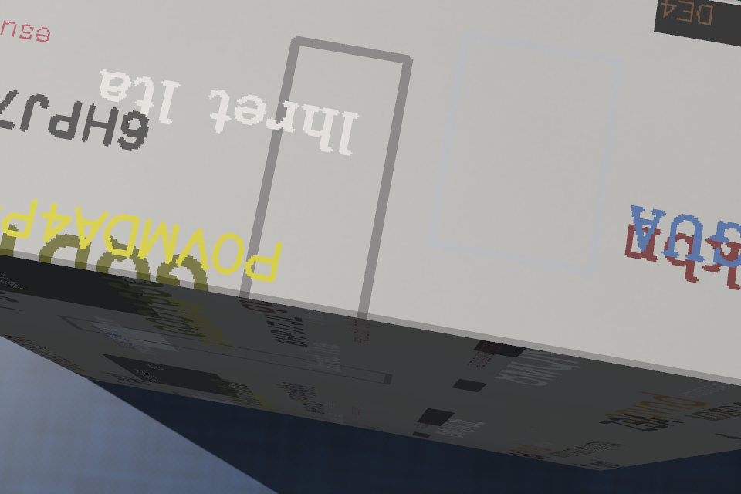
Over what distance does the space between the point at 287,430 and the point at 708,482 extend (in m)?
0.139

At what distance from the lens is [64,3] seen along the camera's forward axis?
17.4 cm

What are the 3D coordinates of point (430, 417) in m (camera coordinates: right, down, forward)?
(0.016, 0.044, 0.300)

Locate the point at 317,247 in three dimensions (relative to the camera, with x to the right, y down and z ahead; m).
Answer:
(-0.008, 0.000, 0.166)

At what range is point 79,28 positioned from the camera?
6.81 inches

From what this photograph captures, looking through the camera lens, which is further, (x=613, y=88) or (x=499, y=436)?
(x=499, y=436)

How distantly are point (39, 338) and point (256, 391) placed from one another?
2.53 inches

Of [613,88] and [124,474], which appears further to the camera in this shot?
[124,474]

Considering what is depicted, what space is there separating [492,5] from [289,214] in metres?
0.045

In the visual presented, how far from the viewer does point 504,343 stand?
0.164 m

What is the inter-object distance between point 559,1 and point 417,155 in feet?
0.108

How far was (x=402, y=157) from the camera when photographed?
0.169 metres

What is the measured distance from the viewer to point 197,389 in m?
0.344

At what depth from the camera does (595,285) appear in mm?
166

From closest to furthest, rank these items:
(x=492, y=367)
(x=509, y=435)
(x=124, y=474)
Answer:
(x=492, y=367)
(x=509, y=435)
(x=124, y=474)

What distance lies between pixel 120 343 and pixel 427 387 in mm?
71

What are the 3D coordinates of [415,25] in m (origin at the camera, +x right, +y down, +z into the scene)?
(0.007, -0.033, 0.174)

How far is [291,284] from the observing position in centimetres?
16.5

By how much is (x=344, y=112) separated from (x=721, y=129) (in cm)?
5.6

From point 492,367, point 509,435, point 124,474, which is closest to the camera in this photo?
point 492,367

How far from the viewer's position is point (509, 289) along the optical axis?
165 mm

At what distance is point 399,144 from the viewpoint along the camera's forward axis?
17.0 centimetres
